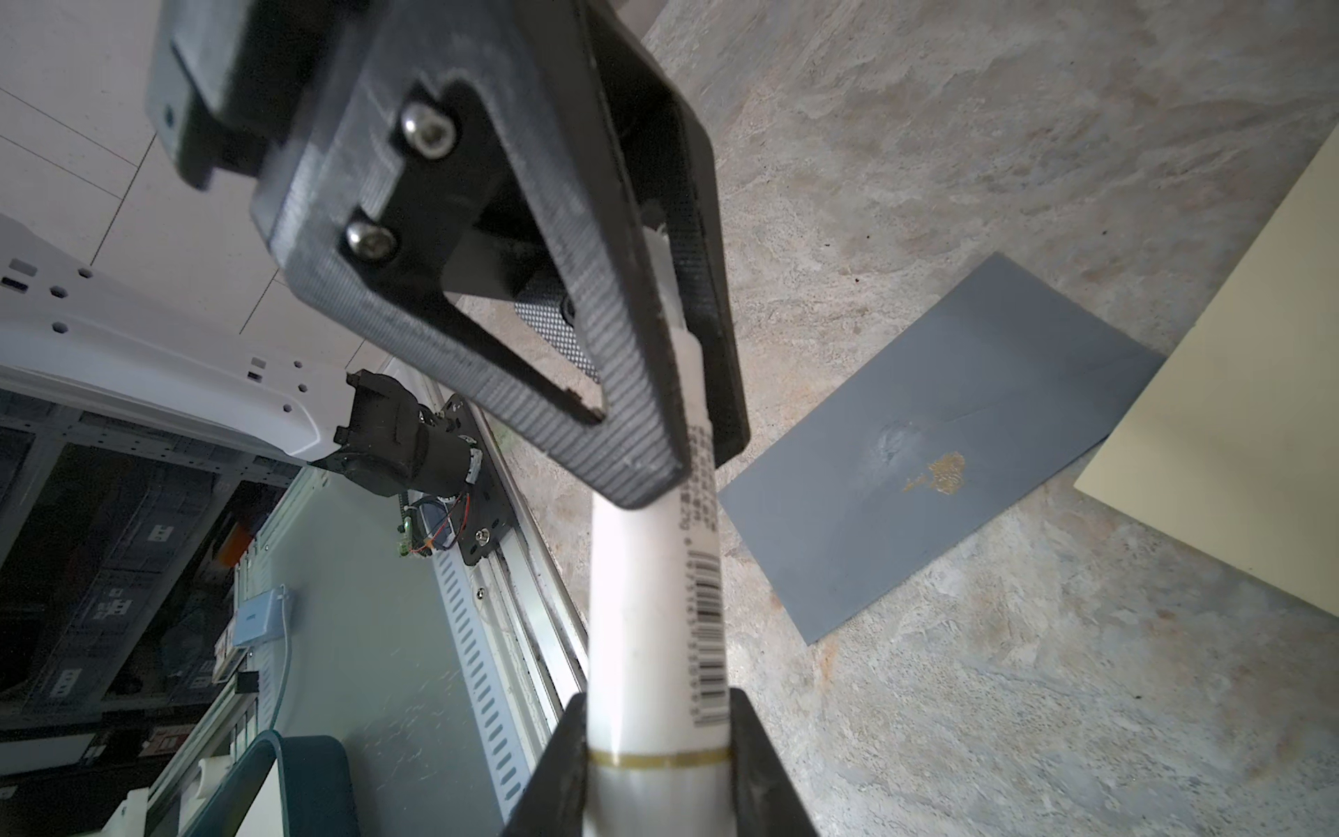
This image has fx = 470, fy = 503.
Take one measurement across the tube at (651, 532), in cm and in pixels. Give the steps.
Physical size ≈ 2.3 cm
Edge pixels: (591, 532), (716, 532)
Apparent size = 716 - 591 = 125 px
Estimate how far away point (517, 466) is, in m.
0.480
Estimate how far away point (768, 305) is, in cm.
36.3
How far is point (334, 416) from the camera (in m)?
0.368
